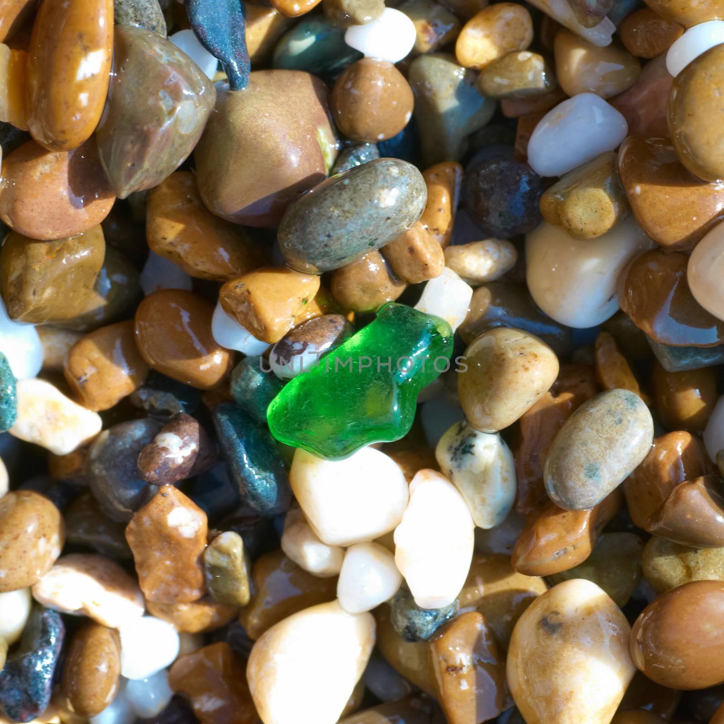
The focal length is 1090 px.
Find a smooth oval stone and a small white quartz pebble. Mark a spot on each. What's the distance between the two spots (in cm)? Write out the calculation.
Smooth oval stone: at (155, 119), depth ≈ 12.1 cm
Small white quartz pebble: at (434, 541), depth ≈ 13.2 cm
Gap in the image plane ≈ 5.8 cm
Depth gap = 13.2 - 12.1 = 1.1 cm
Straight-line distance = sqrt(gap in the image plane^2 + depth gap^2) = sqrt(5.8^2 + 1.1^2) = 5.9 cm
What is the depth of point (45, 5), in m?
0.12
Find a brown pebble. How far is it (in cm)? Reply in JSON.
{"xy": [169, 547], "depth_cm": 13.7}
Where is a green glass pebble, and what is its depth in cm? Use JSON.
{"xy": [364, 386], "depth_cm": 13.0}
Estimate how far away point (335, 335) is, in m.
0.13
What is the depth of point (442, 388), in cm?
14.4
